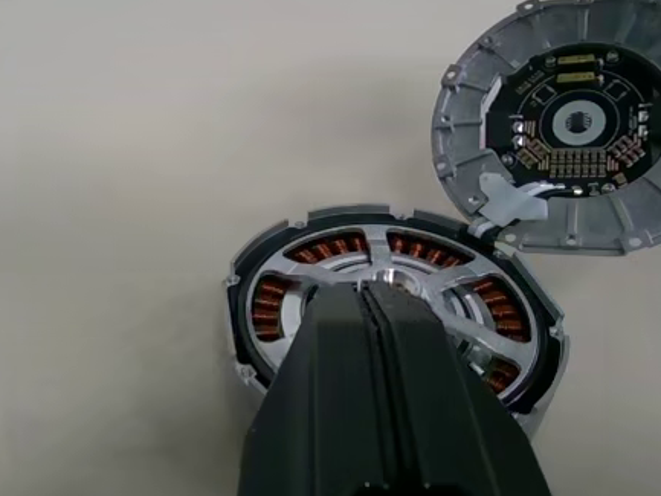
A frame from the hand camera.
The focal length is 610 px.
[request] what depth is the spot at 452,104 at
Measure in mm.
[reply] 184 millimetres.
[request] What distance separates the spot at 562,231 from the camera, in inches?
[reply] 6.5 inches, roughly.
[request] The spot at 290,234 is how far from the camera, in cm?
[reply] 16.9 centimetres from the camera.
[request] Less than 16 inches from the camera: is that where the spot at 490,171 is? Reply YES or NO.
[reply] YES
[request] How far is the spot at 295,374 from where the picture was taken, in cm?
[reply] It's 7.2 centimetres away.
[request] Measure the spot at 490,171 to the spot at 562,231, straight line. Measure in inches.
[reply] About 1.1 inches, straight-line.
